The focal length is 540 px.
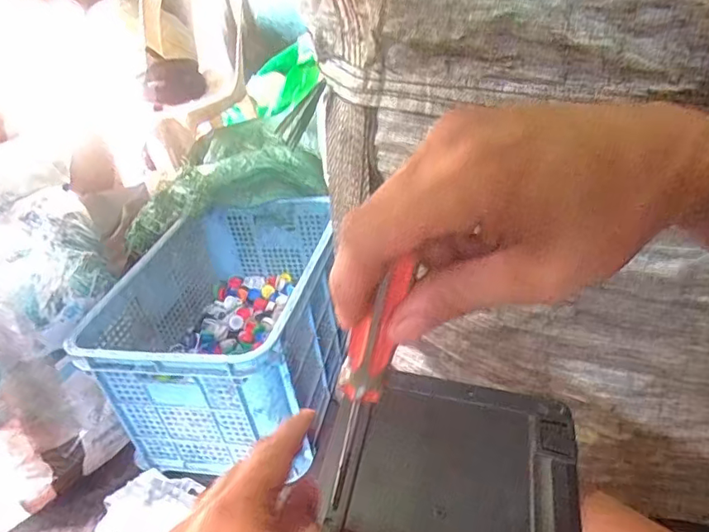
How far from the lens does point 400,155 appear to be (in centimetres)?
59.7

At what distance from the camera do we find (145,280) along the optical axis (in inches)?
40.41

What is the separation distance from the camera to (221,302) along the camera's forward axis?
4.090ft

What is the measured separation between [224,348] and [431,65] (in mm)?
797

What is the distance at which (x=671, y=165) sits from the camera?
7.32 inches

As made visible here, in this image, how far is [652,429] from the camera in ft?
1.910

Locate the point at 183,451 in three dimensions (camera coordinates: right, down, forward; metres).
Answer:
(-0.298, 0.325, 0.941)

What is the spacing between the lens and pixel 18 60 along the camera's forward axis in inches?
65.99

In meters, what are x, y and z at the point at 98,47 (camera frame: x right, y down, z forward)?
(-0.824, -0.704, 1.803)

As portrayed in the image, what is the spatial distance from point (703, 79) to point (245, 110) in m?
1.409

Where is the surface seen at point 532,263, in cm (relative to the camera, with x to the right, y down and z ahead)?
(6.2, -0.1, 18.6)

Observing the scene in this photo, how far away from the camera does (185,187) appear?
1.293 m

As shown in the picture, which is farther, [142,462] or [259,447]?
[142,462]

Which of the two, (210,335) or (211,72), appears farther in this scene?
(211,72)

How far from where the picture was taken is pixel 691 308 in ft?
1.564

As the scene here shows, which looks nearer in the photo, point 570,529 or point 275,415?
point 570,529

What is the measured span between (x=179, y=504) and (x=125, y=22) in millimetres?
1595

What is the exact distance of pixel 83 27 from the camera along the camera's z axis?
1792mm

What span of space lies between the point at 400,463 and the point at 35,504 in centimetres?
84.0

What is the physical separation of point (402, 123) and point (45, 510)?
91.7cm

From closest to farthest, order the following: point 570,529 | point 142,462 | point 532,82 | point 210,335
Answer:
point 570,529
point 532,82
point 142,462
point 210,335

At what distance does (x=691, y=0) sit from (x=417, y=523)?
1.290 ft

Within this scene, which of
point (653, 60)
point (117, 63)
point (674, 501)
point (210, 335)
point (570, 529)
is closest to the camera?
point (570, 529)
